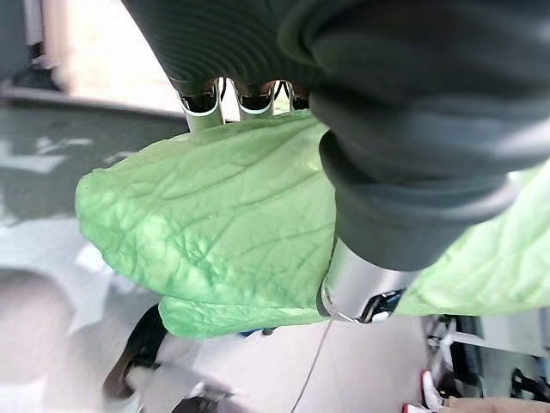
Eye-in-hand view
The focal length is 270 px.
Which sits closer to the camera, the spot at pixel (248,226) or the spot at pixel (15,279), in this frame?
[A] the spot at pixel (248,226)
[B] the spot at pixel (15,279)
[A] the spot at pixel (248,226)
For this image, determine the depth of the spot at pixel (166,266).
[A] 3 in
[B] 10 in
[C] 7 in
[D] 5 in
[D] 5 in
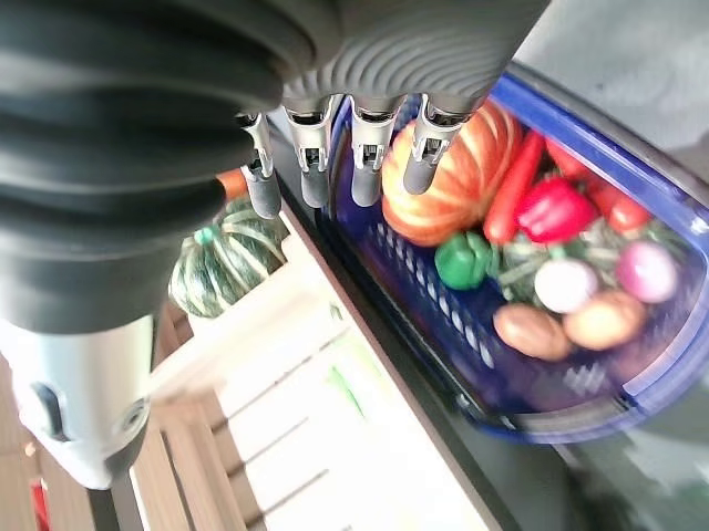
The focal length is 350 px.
Which sits closer to the camera, the spot at pixel (243,472) or the spot at pixel (299,111), in this frame?
[A] the spot at pixel (243,472)
[B] the spot at pixel (299,111)
[B] the spot at pixel (299,111)
For this image, determine the depth of the spot at pixel (481,43).
[A] 3 in
[B] 1 in
[C] 2 in
[A] 3 in
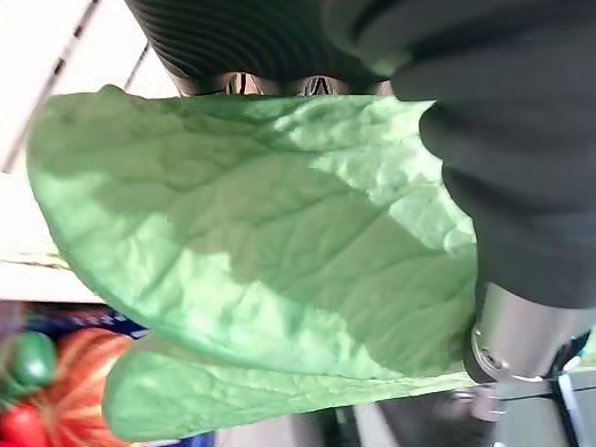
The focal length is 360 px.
For this image, determine the depth of the spot at pixel (93,126).
[A] 4 in
[B] 2 in
[C] 8 in
[A] 4 in
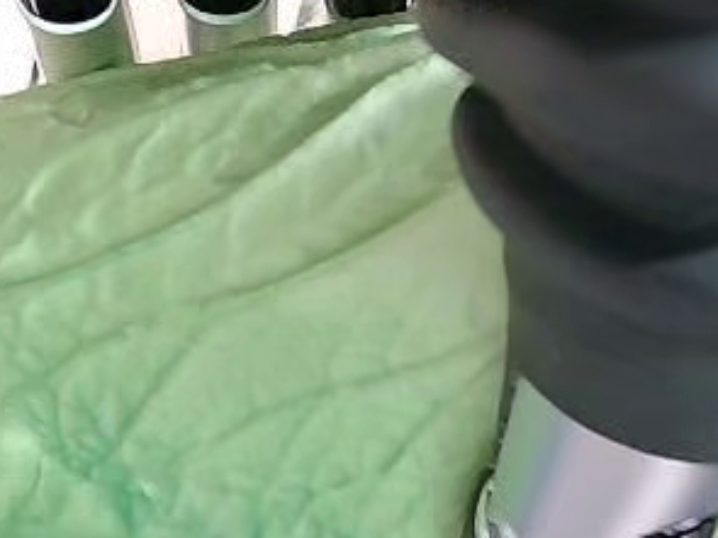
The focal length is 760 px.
For this image, determine the depth of the spot at pixel (663,449).
[A] 5 in
[B] 3 in
[C] 2 in
[D] 9 in
[B] 3 in
